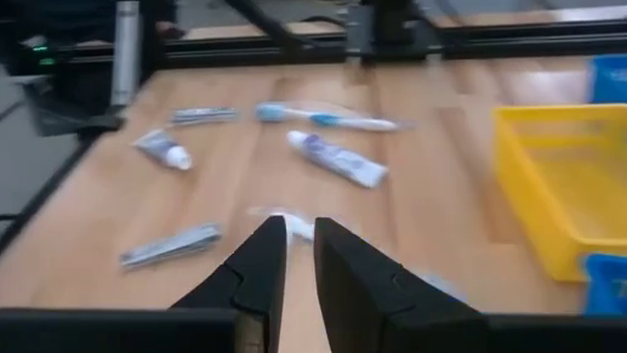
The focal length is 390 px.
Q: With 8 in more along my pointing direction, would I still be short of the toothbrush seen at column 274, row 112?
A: Yes
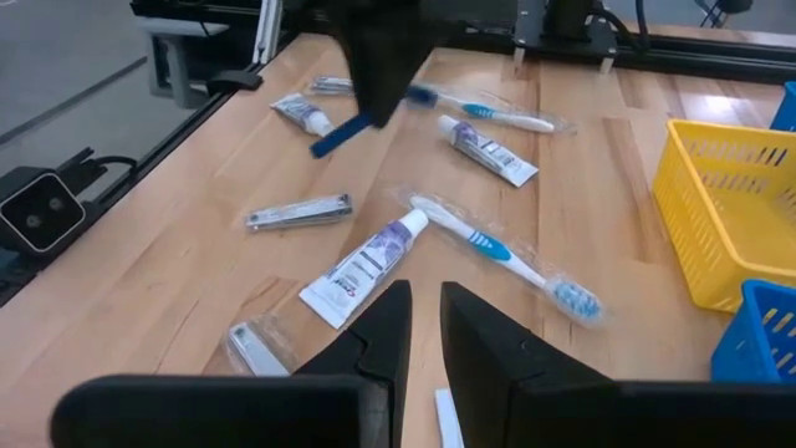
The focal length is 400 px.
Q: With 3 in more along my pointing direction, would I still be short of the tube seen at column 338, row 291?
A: Yes
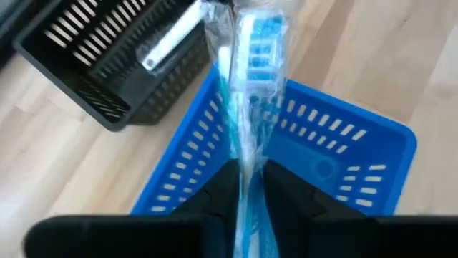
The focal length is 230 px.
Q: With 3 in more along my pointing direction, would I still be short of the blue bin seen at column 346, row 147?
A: No
